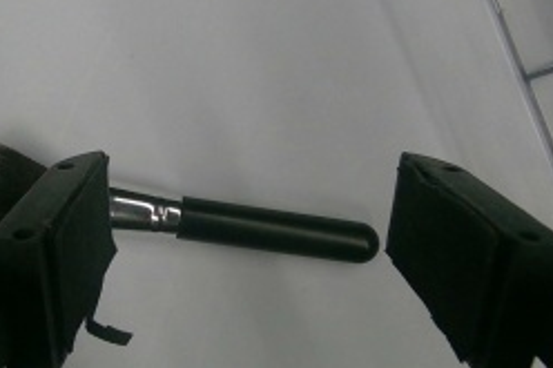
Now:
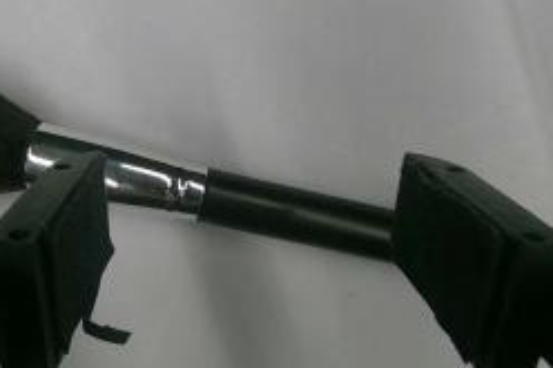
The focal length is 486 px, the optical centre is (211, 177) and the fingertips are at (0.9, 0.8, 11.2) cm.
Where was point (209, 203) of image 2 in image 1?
[186, 223]
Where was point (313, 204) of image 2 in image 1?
[283, 220]
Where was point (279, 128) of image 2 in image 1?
[242, 162]
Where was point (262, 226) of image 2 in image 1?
[238, 240]
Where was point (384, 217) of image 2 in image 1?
[352, 228]
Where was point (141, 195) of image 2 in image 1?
[131, 220]
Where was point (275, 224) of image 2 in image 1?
[250, 238]
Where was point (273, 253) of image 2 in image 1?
[250, 263]
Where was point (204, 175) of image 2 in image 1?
[179, 202]
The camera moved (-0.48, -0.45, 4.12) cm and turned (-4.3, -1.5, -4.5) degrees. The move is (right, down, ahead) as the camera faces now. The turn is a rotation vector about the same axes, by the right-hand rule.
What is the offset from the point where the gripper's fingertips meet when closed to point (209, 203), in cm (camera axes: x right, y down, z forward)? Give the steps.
Same point in image 1: (186, 223)
Lens distortion: small
With the camera's turn undone = (186, 223) rotated by (4.3, 1.5, 4.5) degrees = (197, 185)
Shift in y = 185 - 203 = -18 px
Pixels from centre = 185 - 177 = 8 px
Depth = (focal length · move down - pixels from centre · move ahead) / shift = (486 · (-0.45) - 8 · 4.12) / (-18) = (-218.7 - 32.96) / (-18) = -251.66 / (-18) = 14.0 cm
Right of the camera = (x - centre x) · depth / focal length = (209 - 211) · 14.0 / 486 = -0.1 cm
Down from the camera = (y - centre y) · depth / focal length = (203 - 177) · 14.0 / 486 = 0.7 cm
Offset = (right, down, depth) - fingertips = (-0.1, 0.7, 14.0) - (0.9, 0.8, 11.2) = (-1.0, -0.1, 2.8) cm
Between the fingers? no
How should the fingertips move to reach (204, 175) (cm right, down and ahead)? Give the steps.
Same point in image 1: (179, 202)
Lens distortion: small, but there's too little parallax to triangulate reliably
Estimated depth ≈ 14.0 cm
Right of the camera = (x - centre x) · depth / focal length = (204 - 211) · 14.0 / 486 = -0.2 cm
Down from the camera = (y - centre y) · depth / focal length = (175 - 177) · 14.0 / 486 = -0.1 cm
Offset = (right, down, depth) - fingertips = (-0.2, -0.1, 14.0) - (0.9, 0.8, 11.2) = (-1.1, -0.9, 2.8) cm
Between the fingers? no
